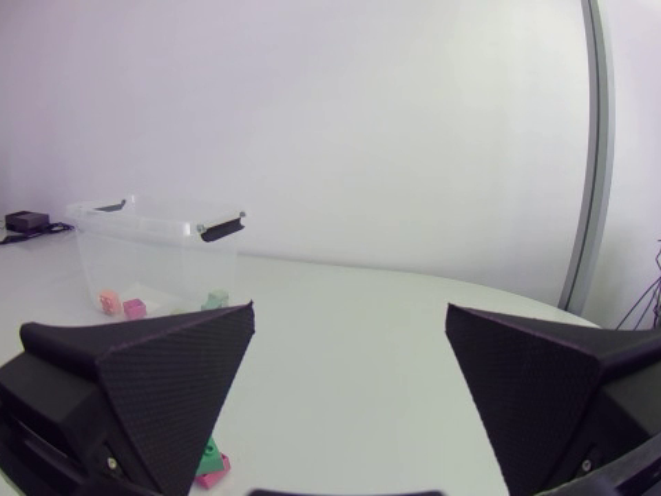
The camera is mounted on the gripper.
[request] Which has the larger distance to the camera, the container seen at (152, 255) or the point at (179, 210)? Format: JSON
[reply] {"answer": "point at (179, 210)"}
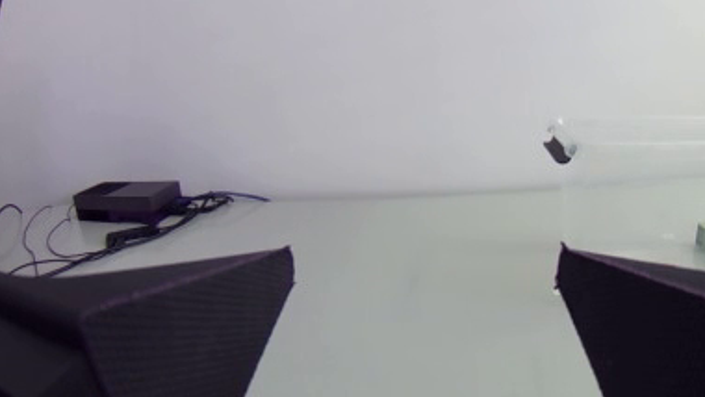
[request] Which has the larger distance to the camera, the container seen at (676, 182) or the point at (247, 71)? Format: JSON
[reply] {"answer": "point at (247, 71)"}
